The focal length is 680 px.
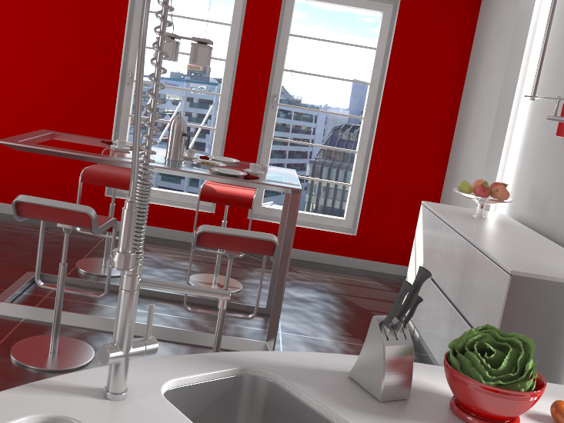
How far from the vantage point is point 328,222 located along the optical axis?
20.7 ft

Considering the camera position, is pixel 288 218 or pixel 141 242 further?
pixel 288 218

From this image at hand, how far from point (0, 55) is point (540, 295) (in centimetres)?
481

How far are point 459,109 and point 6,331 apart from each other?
414 cm

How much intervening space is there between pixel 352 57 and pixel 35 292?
11.0ft

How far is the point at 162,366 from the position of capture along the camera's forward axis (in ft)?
5.20

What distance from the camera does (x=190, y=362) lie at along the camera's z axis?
1632mm

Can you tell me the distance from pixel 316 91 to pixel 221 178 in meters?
2.57

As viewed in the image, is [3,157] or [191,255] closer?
[191,255]

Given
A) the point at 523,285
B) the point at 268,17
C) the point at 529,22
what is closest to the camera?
the point at 523,285

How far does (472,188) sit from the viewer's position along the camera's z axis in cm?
459

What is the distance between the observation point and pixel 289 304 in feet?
16.2

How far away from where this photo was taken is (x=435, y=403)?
1.65 meters

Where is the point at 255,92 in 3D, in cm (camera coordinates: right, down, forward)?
(-24, -104, 596)

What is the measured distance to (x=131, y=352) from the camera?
1.39 metres

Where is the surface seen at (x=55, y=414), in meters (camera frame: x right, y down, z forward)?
(-0.43, 0.39, 1.30)

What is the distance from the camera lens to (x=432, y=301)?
4.34 m

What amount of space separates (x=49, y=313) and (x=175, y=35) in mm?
1763

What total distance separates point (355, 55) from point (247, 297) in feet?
8.05

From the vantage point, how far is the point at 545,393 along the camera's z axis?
71.8 inches

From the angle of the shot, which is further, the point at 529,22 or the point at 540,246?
the point at 529,22

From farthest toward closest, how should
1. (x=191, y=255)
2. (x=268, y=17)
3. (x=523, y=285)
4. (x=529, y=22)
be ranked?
(x=268, y=17) > (x=529, y=22) > (x=191, y=255) > (x=523, y=285)

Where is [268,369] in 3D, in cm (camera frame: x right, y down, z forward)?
(-3, 38, 167)
